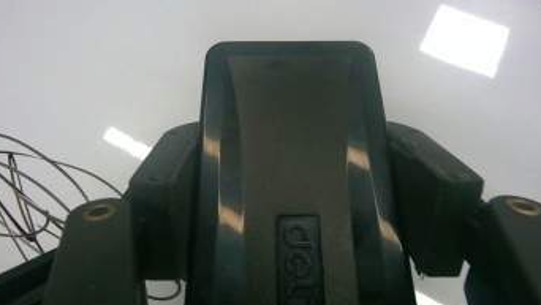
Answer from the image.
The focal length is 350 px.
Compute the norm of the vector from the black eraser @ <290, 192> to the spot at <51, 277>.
I get 4.8cm.

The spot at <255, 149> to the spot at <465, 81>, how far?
Best guess: 13.5cm.

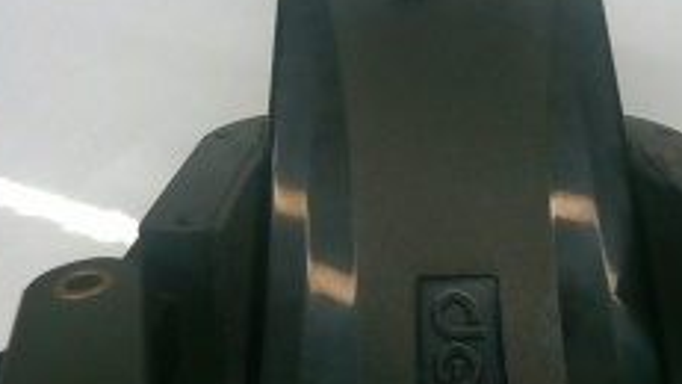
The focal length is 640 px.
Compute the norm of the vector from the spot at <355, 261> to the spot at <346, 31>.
I get 3.6cm.

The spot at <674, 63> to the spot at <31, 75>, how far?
Best guess: 16.3cm.

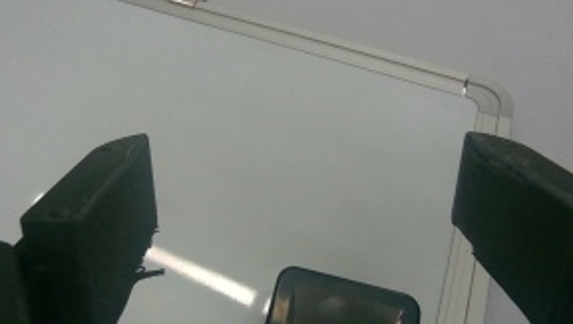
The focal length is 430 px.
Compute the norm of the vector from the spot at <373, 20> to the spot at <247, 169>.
I get 14.4cm.

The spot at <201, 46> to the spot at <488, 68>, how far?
Best guess: 17.6cm.

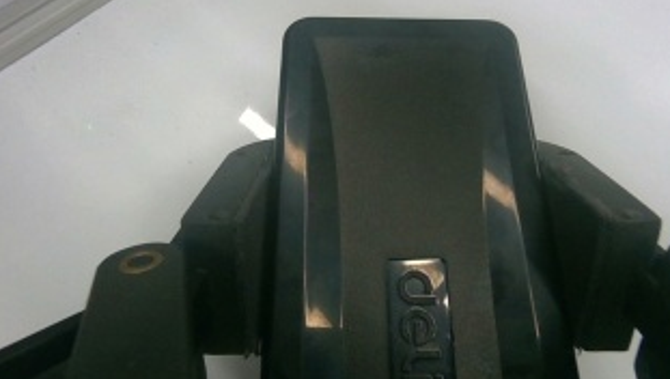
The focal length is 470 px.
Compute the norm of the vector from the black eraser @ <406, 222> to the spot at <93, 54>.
I get 11.0cm.

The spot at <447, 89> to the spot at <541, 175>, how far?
Best guess: 2.4cm.

